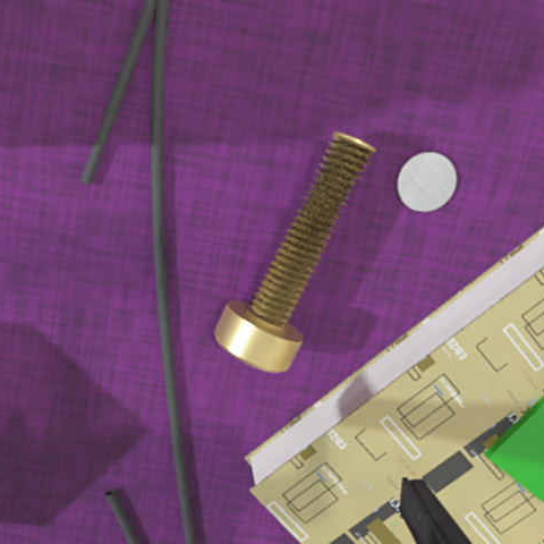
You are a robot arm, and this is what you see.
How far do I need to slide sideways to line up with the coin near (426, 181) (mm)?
The TCP must translate sideways to align with the coin near (426, 181), by 85 mm to the right.
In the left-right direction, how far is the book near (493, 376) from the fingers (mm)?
The sideways correction needed to align the end effector with the book near (493, 376) is 108 mm to the right.
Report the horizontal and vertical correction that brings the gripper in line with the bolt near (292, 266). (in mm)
For a straight-on approach to the bolt near (292, 266), shift the end effector 34 mm to the right and 41 mm up.
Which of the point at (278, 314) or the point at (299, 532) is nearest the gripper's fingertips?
Looking at the point at (278, 314) and the point at (299, 532), the one closer to the robot's fingers is the point at (278, 314).
